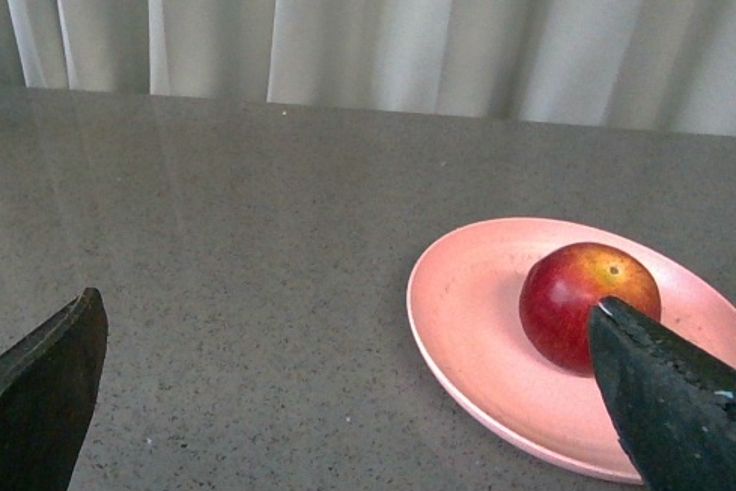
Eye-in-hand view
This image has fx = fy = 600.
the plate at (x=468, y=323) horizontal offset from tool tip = 12 centimetres right
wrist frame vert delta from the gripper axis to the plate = 22 centimetres down
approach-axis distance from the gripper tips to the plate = 24 centimetres
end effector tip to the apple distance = 30 centimetres
